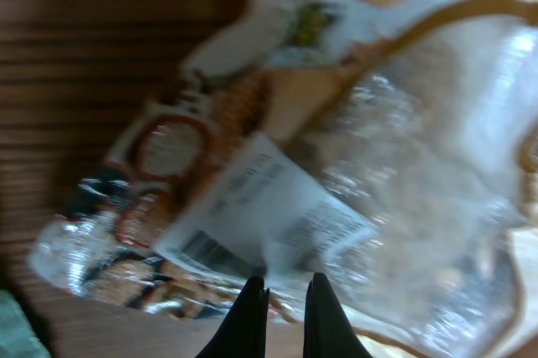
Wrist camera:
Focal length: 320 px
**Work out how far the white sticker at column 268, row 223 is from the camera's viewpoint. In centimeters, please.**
9.6 cm

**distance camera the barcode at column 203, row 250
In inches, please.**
4.0 in

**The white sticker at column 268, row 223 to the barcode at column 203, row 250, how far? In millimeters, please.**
22 mm

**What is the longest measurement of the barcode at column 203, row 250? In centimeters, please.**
2.0 cm

